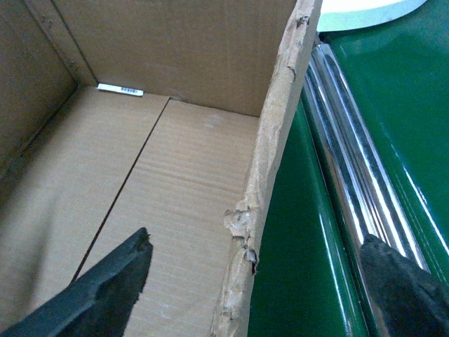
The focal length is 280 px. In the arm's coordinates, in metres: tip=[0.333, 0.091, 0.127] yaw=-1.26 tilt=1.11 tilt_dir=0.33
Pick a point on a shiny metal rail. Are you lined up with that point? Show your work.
Shiny metal rail: pixel (344, 161)
Where the gripper would land if lowered vertically: (254, 238)
Error right in the image ≈ 0.117 m
Error up in the image ≈ 0.160 m
Image right, in the arm's axes = (cos(yaw), sin(yaw)) = (cos(-1.26), sin(-1.26)) = (0.306, -0.952)
Image up, in the arm's axes = (-sin(yaw), cos(yaw)) = (0.952, 0.306)
Move = error right × image right + error up × image up = 0.117 × (0.306, -0.952) + 0.160 × (0.952, 0.306) = (0.188, -0.062) m
Target = tip + move = (0.333, 0.091) + (0.188, -0.062) = (0.521, 0.029) m
Distance to move = √(0.188² + (-0.062)²) = 0.198 m
Lined up (within 0.02 m)? 0.198 ≥ 0.02, so no
